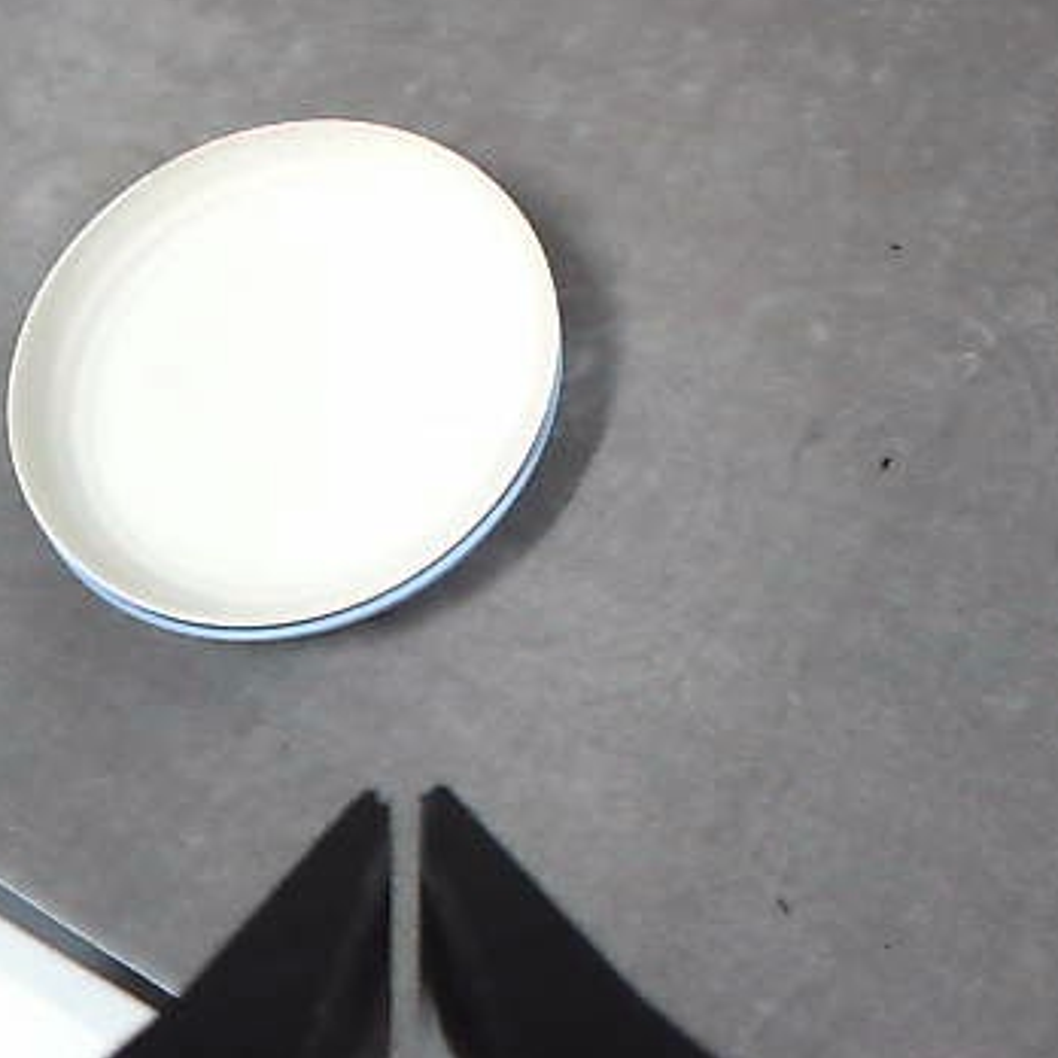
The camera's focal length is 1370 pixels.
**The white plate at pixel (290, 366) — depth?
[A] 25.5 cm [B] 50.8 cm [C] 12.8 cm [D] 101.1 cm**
[B]

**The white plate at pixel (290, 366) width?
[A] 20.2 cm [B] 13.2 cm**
[A]

